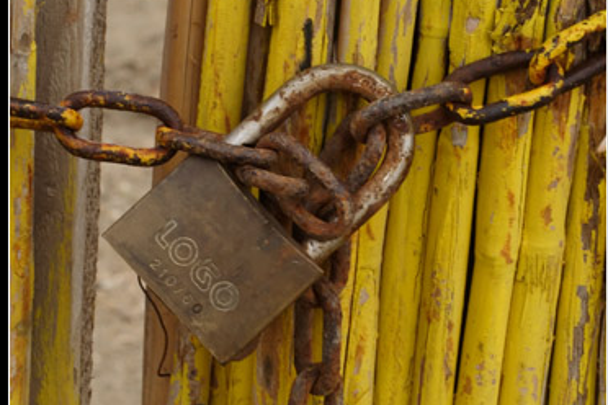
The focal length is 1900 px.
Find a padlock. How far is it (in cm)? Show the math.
Pixel: (237, 231)
Edge pixels: (165, 302), (391, 87)
Span in the image = √((391 - 165)² + (302 - 87)²) = 312 px
Physical span ≈ 10.7 cm
Distance = focal length · physical span / span in the image = 1900 · 10.7 / 312 = 65.2 cm
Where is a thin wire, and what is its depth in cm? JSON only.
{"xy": [164, 374], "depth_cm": 72.0}
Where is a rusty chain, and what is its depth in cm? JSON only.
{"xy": [324, 222], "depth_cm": 63.6}
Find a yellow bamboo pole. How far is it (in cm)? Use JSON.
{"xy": [371, 239], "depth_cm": 67.0}
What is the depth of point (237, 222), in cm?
64.6
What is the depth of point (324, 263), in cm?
65.8
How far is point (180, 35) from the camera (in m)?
0.698
